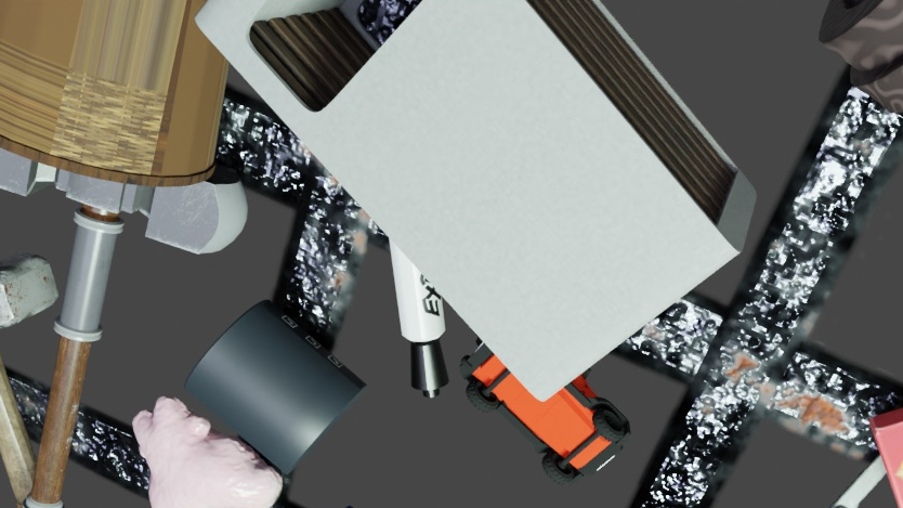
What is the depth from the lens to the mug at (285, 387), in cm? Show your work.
Edge pixels: (218, 338), (324, 431)
Real span parallel to the image plane: about 8.6 cm
Apparent span = sqrt((324 - 218)^2 + (431 - 338)^2) = 141 px
Focal length: about 990 px
Depth = focal length * real span / apparent span = 990 * 8.6 / 141 = 60.4 cm
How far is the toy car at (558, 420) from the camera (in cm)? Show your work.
Edge pixels: (479, 342), (606, 463)
Real span parallel to the image plane: about 9.9 cm
Apparent span = sqrt((606 - 479)^2 + (463 - 342)^2) = 175 px
Depth = focal length * real span / apparent span = 990 * 9.9 / 175 = 56.0 cm
